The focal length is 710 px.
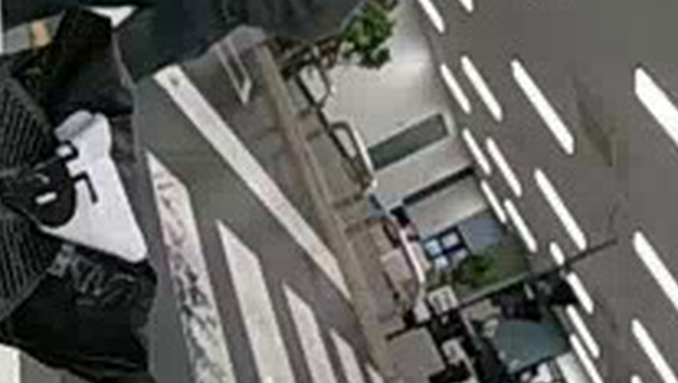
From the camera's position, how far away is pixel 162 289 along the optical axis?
2.823m

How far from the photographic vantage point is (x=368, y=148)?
8.473m

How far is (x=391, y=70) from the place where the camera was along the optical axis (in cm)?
842.5

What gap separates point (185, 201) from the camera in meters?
3.648

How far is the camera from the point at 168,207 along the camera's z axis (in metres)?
3.385

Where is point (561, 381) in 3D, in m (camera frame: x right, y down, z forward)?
(2.388, 2.056, 7.879)

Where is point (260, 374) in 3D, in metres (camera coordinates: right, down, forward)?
(-0.393, 0.903, 3.485)

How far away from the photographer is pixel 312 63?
8421mm

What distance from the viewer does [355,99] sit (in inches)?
331.38

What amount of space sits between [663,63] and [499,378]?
4697mm

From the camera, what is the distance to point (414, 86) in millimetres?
8428

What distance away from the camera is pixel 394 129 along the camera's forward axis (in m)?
8.430

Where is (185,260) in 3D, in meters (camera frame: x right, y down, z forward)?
(-0.714, 0.317, 3.240)
